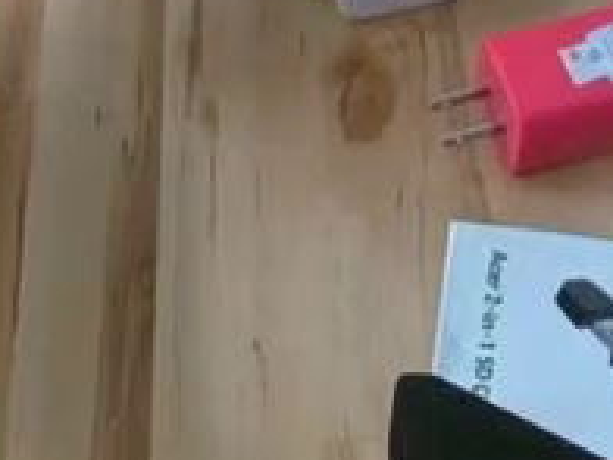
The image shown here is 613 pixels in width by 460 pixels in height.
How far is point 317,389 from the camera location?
0.967 feet

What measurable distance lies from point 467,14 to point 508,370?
12.6 cm

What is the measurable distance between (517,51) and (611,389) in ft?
0.308

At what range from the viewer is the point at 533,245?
0.954ft

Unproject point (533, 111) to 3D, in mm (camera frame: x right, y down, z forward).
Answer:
(59, -32, 289)

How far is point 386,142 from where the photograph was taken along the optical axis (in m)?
0.327

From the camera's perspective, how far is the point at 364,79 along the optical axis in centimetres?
33.6

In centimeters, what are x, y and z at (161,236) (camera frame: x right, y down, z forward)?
(-4.6, 0.2, 31.7)

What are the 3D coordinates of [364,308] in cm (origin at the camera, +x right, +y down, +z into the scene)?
(1.5, 2.3, 30.4)

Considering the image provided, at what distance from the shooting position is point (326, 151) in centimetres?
32.6

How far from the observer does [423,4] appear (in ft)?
1.114

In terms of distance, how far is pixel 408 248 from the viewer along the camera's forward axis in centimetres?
31.2

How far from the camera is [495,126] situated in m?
0.324

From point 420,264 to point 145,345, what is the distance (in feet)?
0.278

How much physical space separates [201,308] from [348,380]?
49mm

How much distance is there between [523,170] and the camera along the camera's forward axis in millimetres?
310
